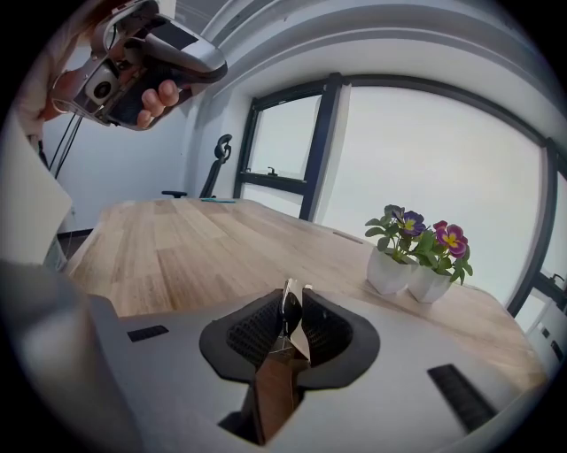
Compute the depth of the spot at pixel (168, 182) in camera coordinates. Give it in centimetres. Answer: 140.7
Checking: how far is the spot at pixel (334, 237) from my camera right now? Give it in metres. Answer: 0.448
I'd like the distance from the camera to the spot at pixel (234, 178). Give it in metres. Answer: 1.335
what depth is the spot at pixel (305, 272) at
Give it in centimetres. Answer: 22.4
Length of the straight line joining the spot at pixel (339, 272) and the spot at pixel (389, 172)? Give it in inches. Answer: 29.4
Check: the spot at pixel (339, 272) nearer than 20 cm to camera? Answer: no
